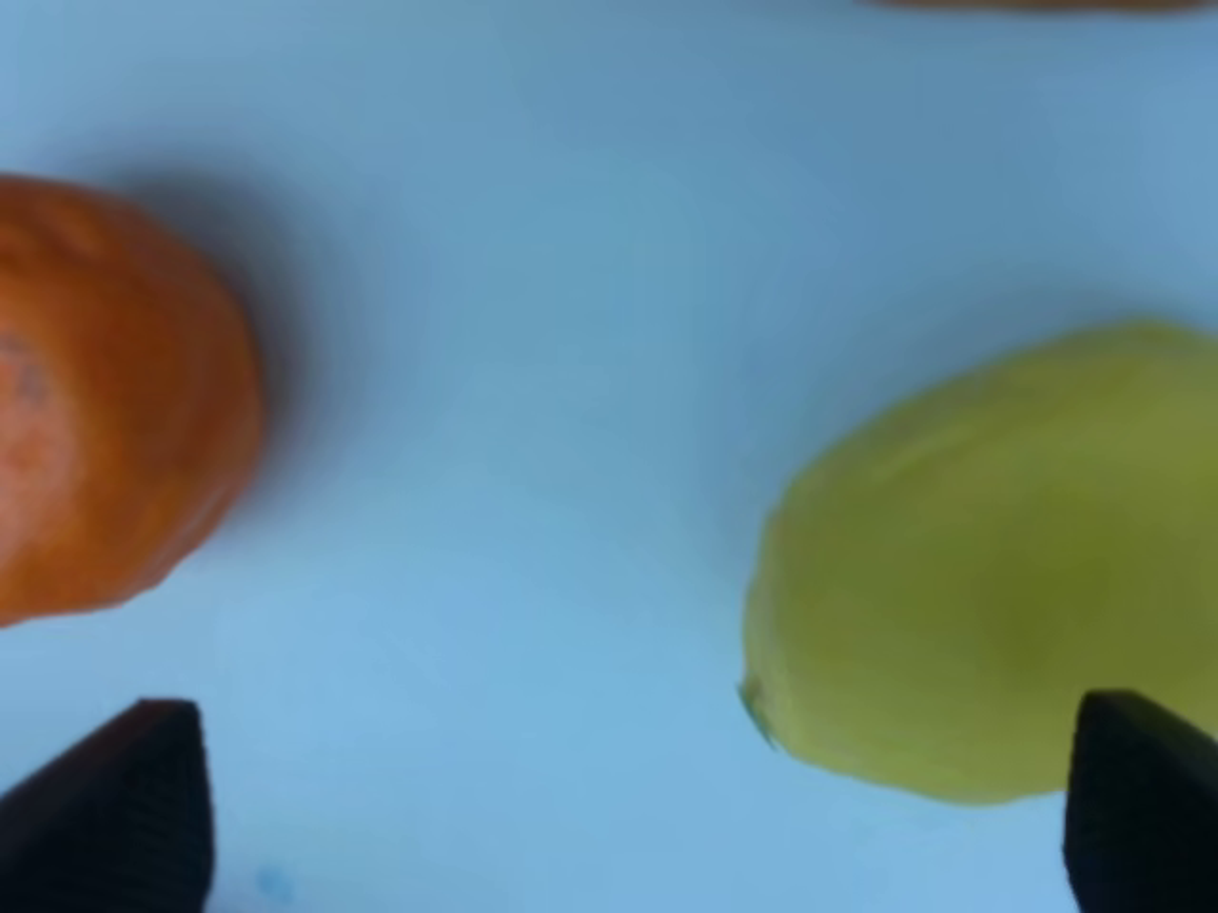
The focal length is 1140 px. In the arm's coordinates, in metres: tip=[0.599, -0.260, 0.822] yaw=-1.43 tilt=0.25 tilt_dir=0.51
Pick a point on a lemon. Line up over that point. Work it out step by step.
Lemon: at (1000, 552)
Where the gripper would land: (678, 559)
Error right in the picture ≈ 0.041 m
Error up in the picture ≈ 0.015 m
Picture right, in the arm's axes = (cos(yaw), sin(yaw)) = (cos(-1.43), sin(-1.43)) = (0.140, -0.990)
Picture up, in the arm's axes = (-sin(yaw), cos(yaw)) = (0.990, 0.140)
Move = error right × picture right + error up × picture up = 0.041 × (0.140, -0.990) + 0.015 × (0.990, 0.140) = (0.021, -0.038) m
Target = tip + move = (0.599, -0.260) + (0.021, -0.038) = (0.620, -0.298) m
Length of the move = √(0.021² + (-0.038)²) = 0.043 m
Lined up to begin with (within 0.02 m)? 0.043 ≥ 0.02, so no
